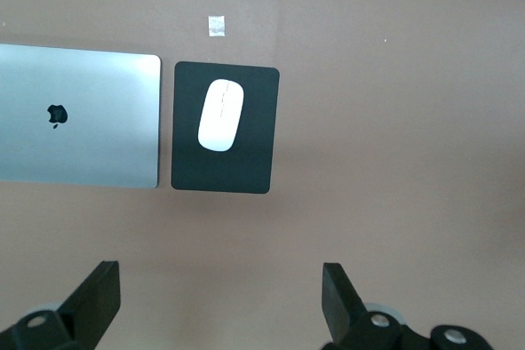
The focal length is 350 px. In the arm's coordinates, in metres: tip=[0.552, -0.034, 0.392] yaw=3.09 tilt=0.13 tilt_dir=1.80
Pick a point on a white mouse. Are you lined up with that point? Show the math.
White mouse: pixel (221, 115)
Spot straight below the gripper: (227, 128)
Offset right in the picture ≈ -0.008 m
Offset up in the picture ≈ 0.021 m
Picture right, in the arm's axes = (cos(yaw), sin(yaw)) = (cos(3.09), sin(3.09)) = (-0.999, 0.052)
Picture up, in the arm's axes = (-sin(yaw), cos(yaw)) = (-0.052, -0.999)
Move = offset right × picture right + offset up × picture up = -0.008 × (-0.999, 0.052) + 0.021 × (-0.052, -0.999) = (0.007, -0.021) m
Goal = tip + move = (0.552, -0.034) + (0.007, -0.021) = (0.559, -0.055) m
Distance to move = √(0.007² + (-0.021)²) = 0.022 m
Lined up (within 0.02 m)? 0.022 ≥ 0.02, so no
